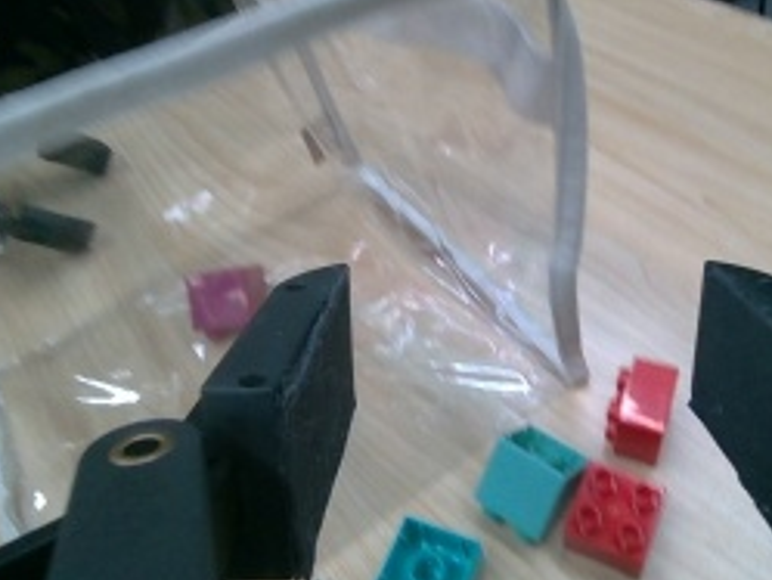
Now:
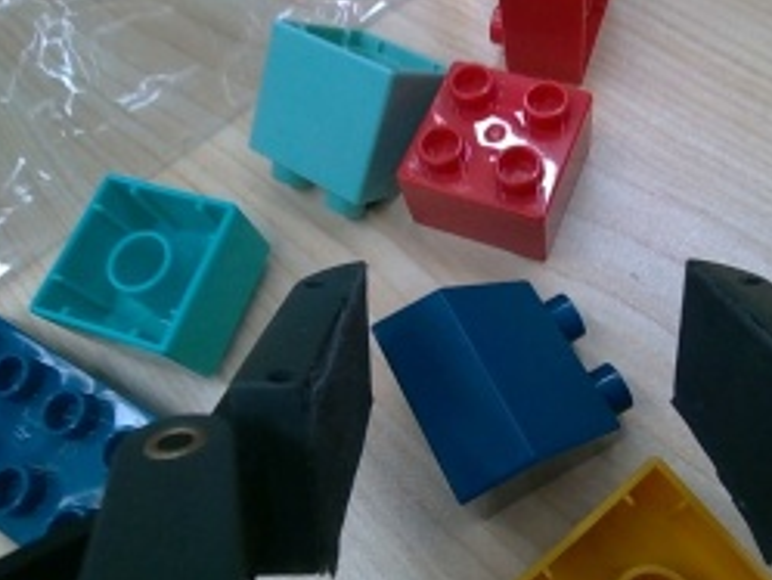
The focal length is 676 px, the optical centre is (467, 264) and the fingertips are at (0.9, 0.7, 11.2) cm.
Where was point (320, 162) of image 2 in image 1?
[514, 511]
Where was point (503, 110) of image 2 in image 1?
[621, 499]
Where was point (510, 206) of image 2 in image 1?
[625, 555]
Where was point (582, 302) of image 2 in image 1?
out of view
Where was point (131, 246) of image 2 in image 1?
[421, 560]
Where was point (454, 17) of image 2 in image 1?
[579, 413]
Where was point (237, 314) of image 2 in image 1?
out of view
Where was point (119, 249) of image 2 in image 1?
[414, 561]
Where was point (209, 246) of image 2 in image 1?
[466, 567]
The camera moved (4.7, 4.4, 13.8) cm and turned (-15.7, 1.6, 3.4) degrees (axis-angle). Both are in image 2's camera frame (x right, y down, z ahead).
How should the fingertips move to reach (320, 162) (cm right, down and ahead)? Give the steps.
Same point in image 1: (514, 511)
Lens distortion: small
With the camera's turn undone = (514, 511) rotated by (15.7, -1.6, -3.4) degrees = (501, 313)
Parallax in x = 501 - 320 = 181 px
Pixels from centre = 501 - 467 = 34 px
Depth = (focal length · move right - pixels from centre · move ahead) / parallax = (676 · 4.7 - 34 · 13.8) / 181 = (3177.2 - 469.2) / 181 = 2708 / 181 = 15.0 cm
Right of the camera = (x - centre x) · depth / focal length = (320 - 467) · 15.0 / 676 = -3.3 cm
Down from the camera = (y - centre y) · depth / focal length = (162 - 264) · 15.0 / 676 = -2.3 cm
From the fingertips = (right, down, depth) - fingertips = (-3.3, -2.3, 15.0) - (0.9, 0.7, 11.2) = (-4.2, -3.0, 3.8) cm
Between the fingers? no
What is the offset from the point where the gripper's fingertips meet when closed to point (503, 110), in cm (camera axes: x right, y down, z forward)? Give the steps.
Same point in image 1: (621, 499)
Lens distortion: small
With the camera's turn undone = (621, 499) rotated by (15.7, -1.6, -3.4) degrees = (601, 296)
Parallax in y = 296 - 110 = 186 px
Pixels from centre = 296 - 264 = 32 px
Depth = (focal length · move down - pixels from centre · move ahead) / parallax = (676 · 4.4 - 32 · 13.8) / 186 = (2974.4 - 441.6) / 186 = 2532.8 / 186 = 13.6 cm
Right of the camera = (x - centre x) · depth / focal length = (503 - 467) · 13.6 / 676 = 0.7 cm
Down from the camera = (y - centre y) · depth / focal length = (110 - 264) · 13.6 / 676 = -3.1 cm
From the fingertips = (right, down, depth) - fingertips = (0.7, -3.1, 13.6) - (0.9, 0.7, 11.2) = (-0.2, -3.8, 2.4) cm
Between the fingers? no
